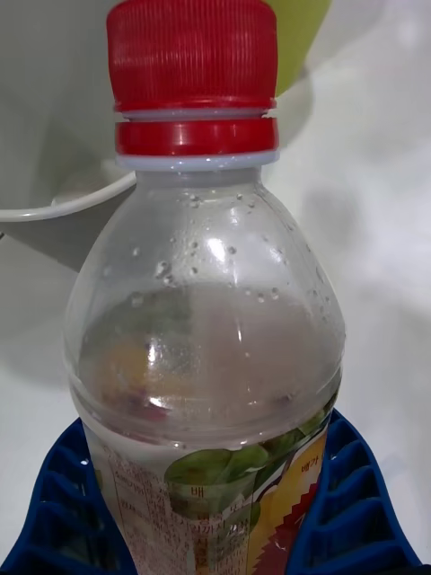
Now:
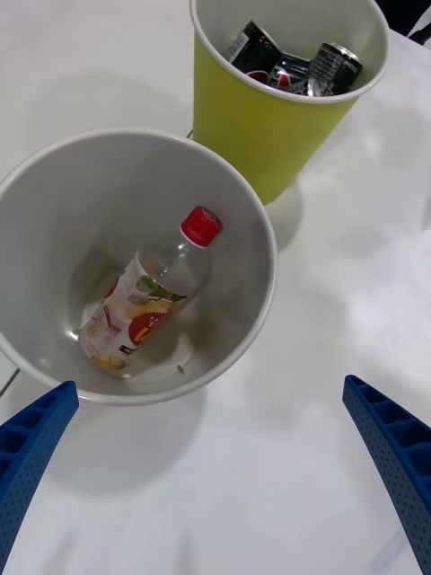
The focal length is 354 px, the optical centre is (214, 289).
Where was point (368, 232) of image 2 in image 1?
[391, 136]
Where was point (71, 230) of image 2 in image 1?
[16, 83]
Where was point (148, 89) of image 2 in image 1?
out of view
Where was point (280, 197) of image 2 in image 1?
[287, 92]
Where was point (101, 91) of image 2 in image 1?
out of view
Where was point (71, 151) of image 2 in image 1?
out of view
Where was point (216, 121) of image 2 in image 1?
out of view
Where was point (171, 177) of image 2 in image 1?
[114, 4]
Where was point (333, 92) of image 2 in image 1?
out of view
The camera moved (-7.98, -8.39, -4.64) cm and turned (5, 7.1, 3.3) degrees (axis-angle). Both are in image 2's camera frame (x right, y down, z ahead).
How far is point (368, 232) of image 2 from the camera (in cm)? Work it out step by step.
Same point in image 1: (391, 136)
Lens distortion: small
Corrected for the turn = (391, 136) rotated by (-5, -7.1, -3.3) degrees = (327, 170)
Shift in y = 170 - 232 = -62 px
Pixels from centre = 170 - 289 = -119 px
Depth = (focal length * move down - pixels from centre * move ahead) / shift = (354 * (-8.39) - (-119) * (-4.64)) / (-62) = (-2970.06 - 552.16) / (-62) = -3522.22 / (-62) = 56.8 cm
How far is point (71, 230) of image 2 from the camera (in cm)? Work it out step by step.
Same point in image 1: (16, 83)
Lens distortion: small
Corrected for the turn = (16, 83) rotated by (-5, -7.1, -3.3) degrees = (-47, 121)
Shift in x = -47 - 71 = -118 px
Pixels from centre = -47 - 214 = -261 px
Depth = (focal length * move right - pixels from centre * move ahead) / shift = (354 * (-7.98) - (-261) * (-4.64)) / (-118) = (-2824.92 - 1211.04) / (-118) = -4035.96 / (-118) = 34.2 cm
